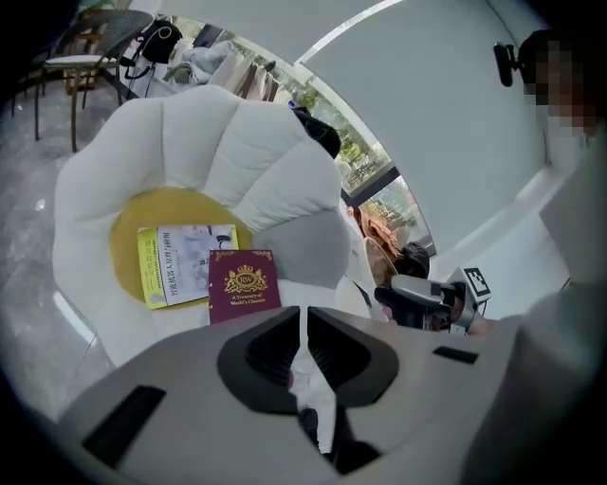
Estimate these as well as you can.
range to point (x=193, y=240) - 0.320 m
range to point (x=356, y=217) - 0.951 m
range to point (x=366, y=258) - 0.451 m
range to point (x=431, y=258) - 1.078 m
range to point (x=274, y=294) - 0.329 m
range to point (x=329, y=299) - 0.406 m
